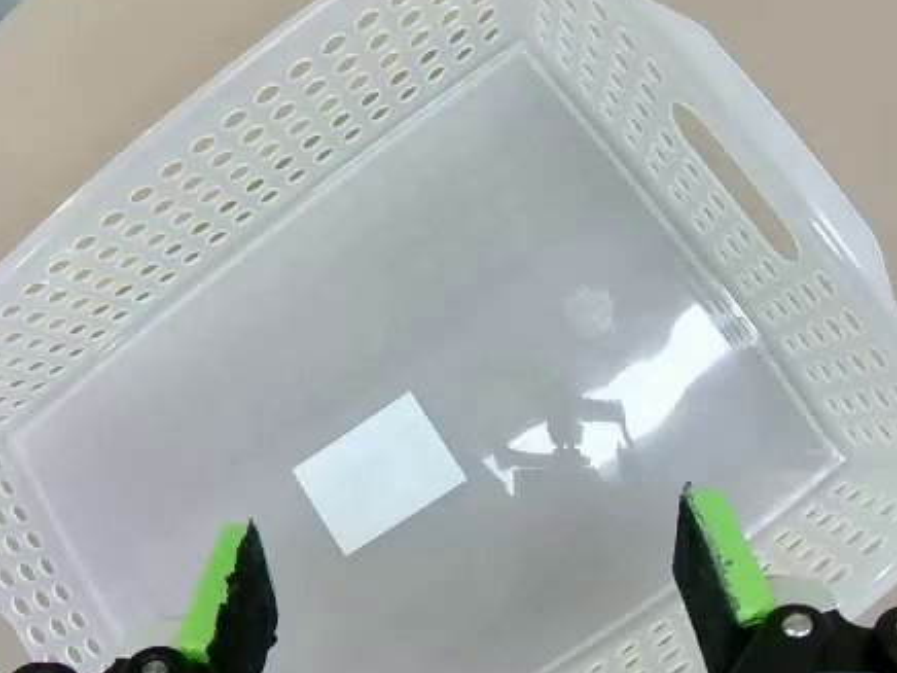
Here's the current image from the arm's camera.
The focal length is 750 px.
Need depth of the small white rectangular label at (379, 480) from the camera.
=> That's 0.245 m.
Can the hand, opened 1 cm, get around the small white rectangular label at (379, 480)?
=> no
